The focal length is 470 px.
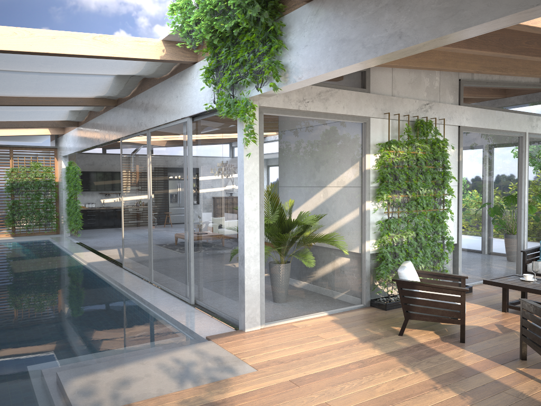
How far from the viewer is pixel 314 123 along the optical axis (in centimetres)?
603

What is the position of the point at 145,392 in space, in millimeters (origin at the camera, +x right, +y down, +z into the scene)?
(-1052, 1588, 3929)

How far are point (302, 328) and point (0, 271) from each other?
7.49m

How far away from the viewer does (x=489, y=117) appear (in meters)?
7.97

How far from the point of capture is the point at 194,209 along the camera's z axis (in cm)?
688

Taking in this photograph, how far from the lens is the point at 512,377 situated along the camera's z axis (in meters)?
4.18

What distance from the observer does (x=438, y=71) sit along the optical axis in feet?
23.9

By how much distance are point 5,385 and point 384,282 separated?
4588 millimetres

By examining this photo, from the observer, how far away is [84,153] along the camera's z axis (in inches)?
743

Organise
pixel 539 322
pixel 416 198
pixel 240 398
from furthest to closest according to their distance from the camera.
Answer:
pixel 416 198 → pixel 539 322 → pixel 240 398

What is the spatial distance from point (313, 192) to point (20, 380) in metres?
3.80

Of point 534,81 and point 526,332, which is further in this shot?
point 534,81

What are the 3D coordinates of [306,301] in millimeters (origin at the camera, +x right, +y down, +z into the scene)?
(460, 1271, 6046)

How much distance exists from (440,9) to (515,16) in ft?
1.69

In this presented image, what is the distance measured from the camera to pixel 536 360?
456 centimetres

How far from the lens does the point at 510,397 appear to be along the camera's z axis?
3788 millimetres

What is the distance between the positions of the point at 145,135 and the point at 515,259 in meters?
7.15

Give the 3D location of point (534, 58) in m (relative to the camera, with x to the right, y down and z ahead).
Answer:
(3.54, -1.93, 6.29)

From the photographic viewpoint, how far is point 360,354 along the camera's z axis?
4.76 m

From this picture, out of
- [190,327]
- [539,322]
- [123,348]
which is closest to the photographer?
[539,322]

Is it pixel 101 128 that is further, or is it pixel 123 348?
pixel 101 128

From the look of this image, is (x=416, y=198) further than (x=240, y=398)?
Yes

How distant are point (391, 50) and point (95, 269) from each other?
839cm
